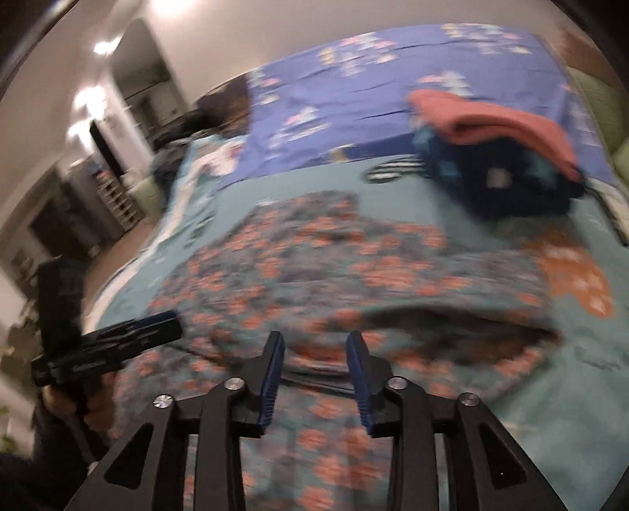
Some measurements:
- Quick check: how far is the spot at x=325, y=431 from the spot at x=473, y=234? Answer in centimetres.
= 23.0
- Quick check: how far is the spot at x=249, y=138 from the spot at x=271, y=100? Answer in centimetres.
= 23.3
- Quick check: how far is the spot at x=137, y=428 from the spot at x=518, y=239? Answer in centimetres.
= 31.2
- The spot at x=137, y=428 is how far from the camera? Answer in centimetres.
= 4.7
- Which is farther out, the spot at x=271, y=100 or the spot at x=518, y=239?
= spot at x=271, y=100
- Who's closer to the camera, the spot at x=249, y=138 or the spot at x=325, y=431?
= spot at x=325, y=431
